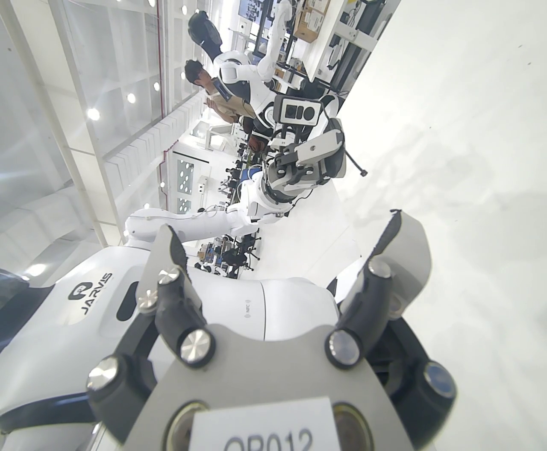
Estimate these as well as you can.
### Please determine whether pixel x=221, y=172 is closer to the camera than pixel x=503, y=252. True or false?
false

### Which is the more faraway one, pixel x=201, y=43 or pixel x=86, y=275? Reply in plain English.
Pixel x=201, y=43 sits farther back.

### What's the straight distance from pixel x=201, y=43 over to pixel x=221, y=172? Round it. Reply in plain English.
I'd say 4.7 metres.

